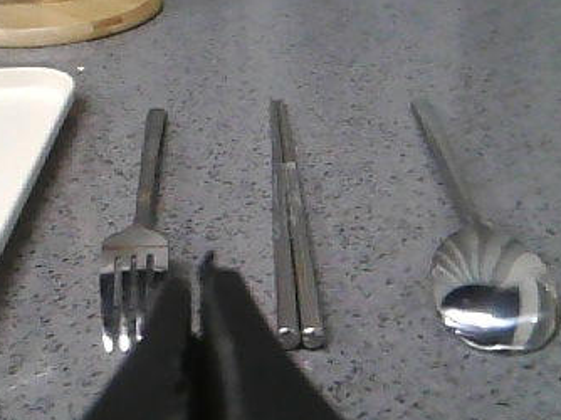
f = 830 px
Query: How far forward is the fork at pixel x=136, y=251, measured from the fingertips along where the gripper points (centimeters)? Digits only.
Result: 15.0
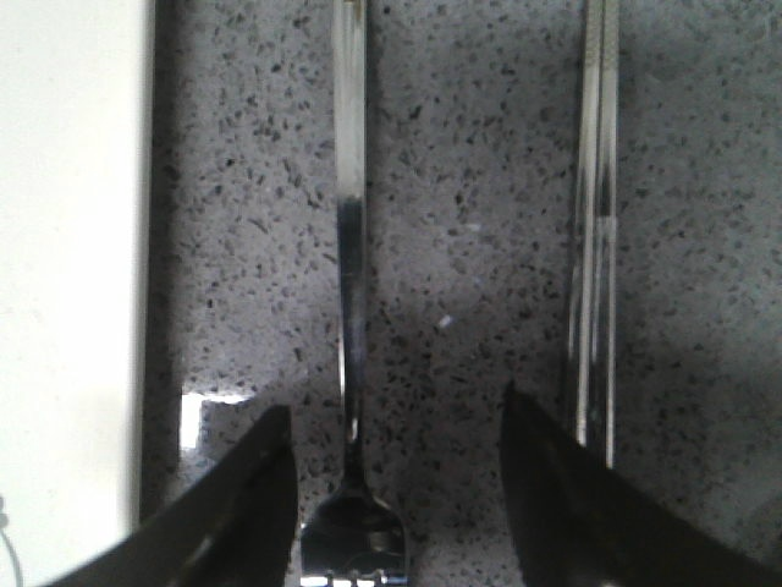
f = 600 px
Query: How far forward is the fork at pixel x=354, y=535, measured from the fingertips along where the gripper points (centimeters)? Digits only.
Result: 0.7
